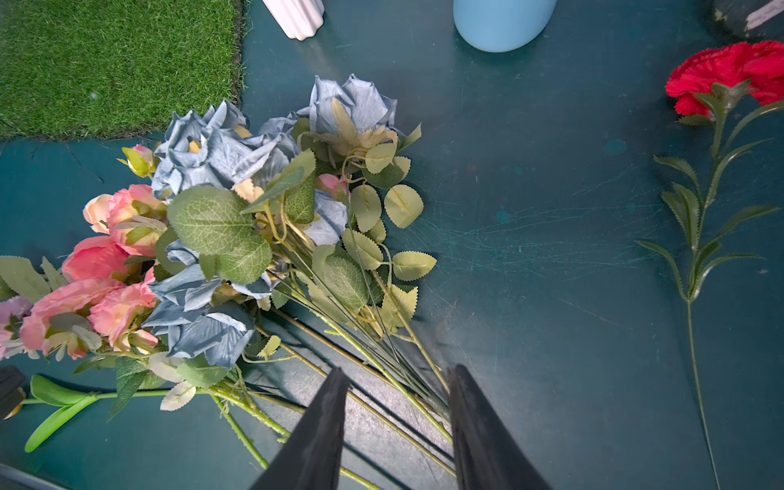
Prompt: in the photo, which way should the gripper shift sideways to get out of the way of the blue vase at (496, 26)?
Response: left

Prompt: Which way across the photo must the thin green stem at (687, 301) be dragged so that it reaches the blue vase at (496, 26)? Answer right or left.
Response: left

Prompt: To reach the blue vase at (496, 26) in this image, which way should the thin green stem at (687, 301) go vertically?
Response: up

